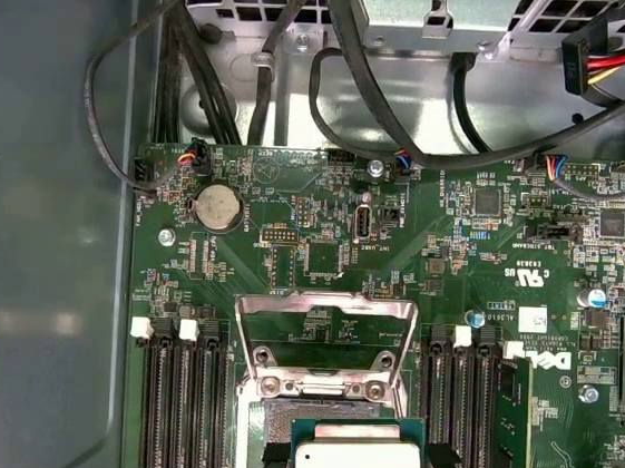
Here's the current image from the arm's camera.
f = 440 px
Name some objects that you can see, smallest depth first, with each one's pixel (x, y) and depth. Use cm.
- metal CPU socket bracket: [380, 383]; 19.4 cm
- black RAM slot: [426, 378]; 19.7 cm
- black cable: [461, 64]; 21.1 cm
- black cable: [192, 41]; 21.1 cm
- black cable: [207, 103]; 21.4 cm
- black cable: [256, 128]; 21.8 cm

